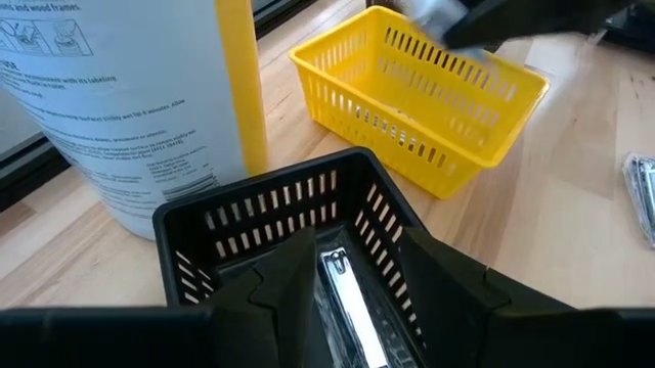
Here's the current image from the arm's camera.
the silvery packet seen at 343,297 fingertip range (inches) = 2.9
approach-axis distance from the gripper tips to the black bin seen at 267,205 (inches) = 2.5
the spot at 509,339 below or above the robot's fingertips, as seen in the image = below
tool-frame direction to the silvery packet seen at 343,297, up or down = down
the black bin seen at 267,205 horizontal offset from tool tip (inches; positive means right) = -1.7
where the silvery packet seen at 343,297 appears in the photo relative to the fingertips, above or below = below
